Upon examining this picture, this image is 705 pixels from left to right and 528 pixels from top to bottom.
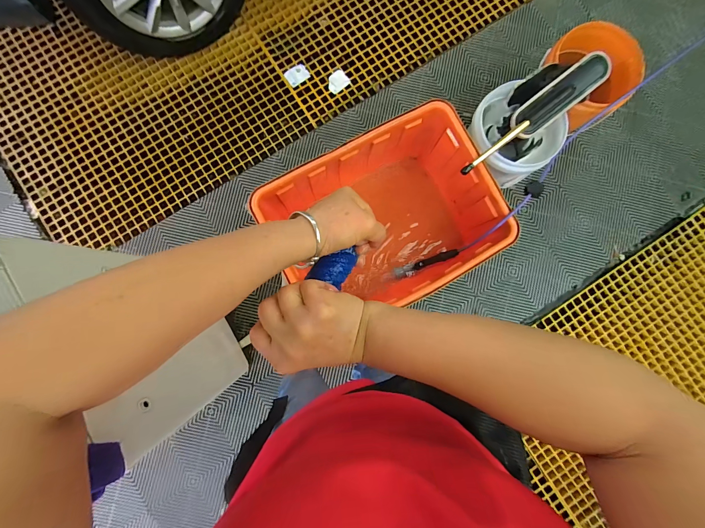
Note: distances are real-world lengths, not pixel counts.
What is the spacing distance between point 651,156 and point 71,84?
268.2cm

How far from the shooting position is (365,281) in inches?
50.17

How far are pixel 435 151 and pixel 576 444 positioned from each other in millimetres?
1103

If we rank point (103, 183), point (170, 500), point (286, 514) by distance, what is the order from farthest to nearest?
point (103, 183)
point (170, 500)
point (286, 514)

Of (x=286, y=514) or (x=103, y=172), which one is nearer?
(x=286, y=514)

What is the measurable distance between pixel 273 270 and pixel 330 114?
133.8 centimetres

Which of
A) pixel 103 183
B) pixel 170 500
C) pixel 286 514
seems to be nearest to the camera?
pixel 286 514

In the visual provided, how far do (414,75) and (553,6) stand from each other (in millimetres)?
709

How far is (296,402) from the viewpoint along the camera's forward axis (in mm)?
621

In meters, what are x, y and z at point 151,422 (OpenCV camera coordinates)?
(-0.421, 0.331, 0.648)

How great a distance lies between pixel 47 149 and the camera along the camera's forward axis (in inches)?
54.70

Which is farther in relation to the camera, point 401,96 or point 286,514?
point 401,96

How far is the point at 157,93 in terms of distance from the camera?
4.656ft

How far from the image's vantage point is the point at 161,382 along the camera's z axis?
677mm

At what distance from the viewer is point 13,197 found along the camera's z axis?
136.6cm

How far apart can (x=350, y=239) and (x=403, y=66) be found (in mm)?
1458

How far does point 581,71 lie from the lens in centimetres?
100.4

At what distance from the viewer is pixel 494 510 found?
0.188m

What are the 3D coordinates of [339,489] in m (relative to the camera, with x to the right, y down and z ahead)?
(-0.009, 0.152, 0.209)

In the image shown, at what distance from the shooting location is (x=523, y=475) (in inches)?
15.13

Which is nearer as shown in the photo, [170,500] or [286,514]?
[286,514]

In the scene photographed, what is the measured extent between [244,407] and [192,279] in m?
1.232

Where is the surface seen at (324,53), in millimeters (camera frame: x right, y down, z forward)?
(-131, -980, 1438)
